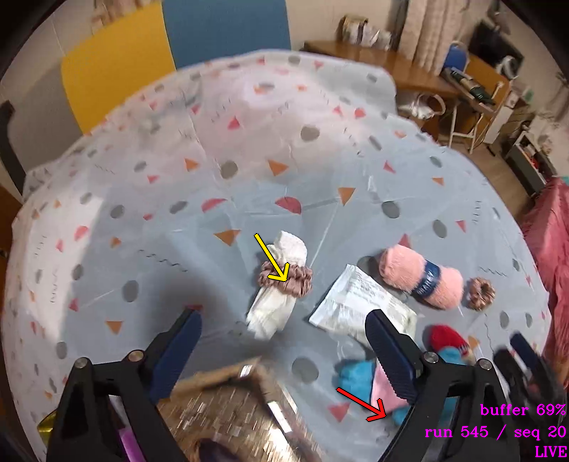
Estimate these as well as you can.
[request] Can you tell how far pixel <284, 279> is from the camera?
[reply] approx. 216 millimeters
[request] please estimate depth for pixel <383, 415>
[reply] approx. 180 millimeters
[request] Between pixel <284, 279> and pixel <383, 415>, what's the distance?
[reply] approx. 206 millimeters
